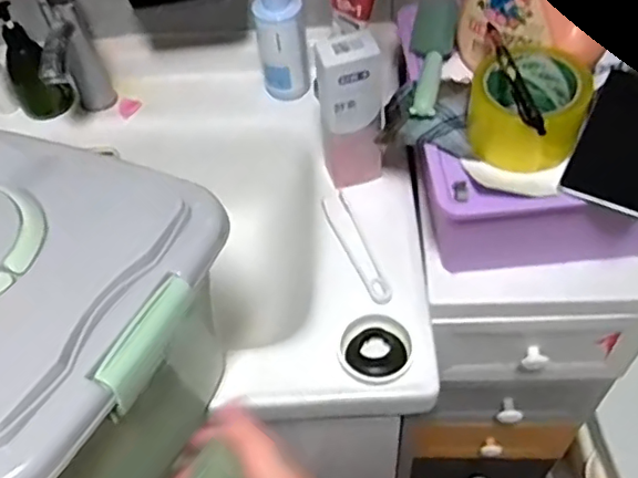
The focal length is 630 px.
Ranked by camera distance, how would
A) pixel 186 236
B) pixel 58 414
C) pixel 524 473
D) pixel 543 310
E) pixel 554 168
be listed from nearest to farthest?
1. pixel 58 414
2. pixel 186 236
3. pixel 554 168
4. pixel 543 310
5. pixel 524 473

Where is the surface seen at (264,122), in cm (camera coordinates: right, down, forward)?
(-7.2, -15.4, 83.2)

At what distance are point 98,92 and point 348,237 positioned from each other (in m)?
0.399

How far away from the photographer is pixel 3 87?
80.4cm

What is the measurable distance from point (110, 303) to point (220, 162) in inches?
18.52

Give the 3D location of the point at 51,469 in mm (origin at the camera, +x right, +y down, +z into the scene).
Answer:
(-142, 122, 335)

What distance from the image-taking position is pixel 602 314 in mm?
629

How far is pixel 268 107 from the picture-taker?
0.828 metres

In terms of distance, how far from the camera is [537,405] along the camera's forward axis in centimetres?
80.7

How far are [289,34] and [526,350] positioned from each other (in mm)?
444

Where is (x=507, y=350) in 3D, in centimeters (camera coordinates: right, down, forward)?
(20.7, 12.2, 69.3)

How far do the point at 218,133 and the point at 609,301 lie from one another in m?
0.516

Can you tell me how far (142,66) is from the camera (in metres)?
0.839

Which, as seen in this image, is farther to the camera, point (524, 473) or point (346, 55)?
point (524, 473)

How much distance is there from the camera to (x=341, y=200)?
696 millimetres

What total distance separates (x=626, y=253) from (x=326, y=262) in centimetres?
29.8

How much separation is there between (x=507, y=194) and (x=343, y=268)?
0.186m

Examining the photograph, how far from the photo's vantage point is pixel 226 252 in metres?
0.852

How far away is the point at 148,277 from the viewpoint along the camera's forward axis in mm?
409

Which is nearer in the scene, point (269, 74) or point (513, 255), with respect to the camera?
point (513, 255)

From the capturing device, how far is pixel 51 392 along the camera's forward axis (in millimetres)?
351

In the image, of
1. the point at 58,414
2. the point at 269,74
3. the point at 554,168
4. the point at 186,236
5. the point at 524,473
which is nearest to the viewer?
the point at 58,414
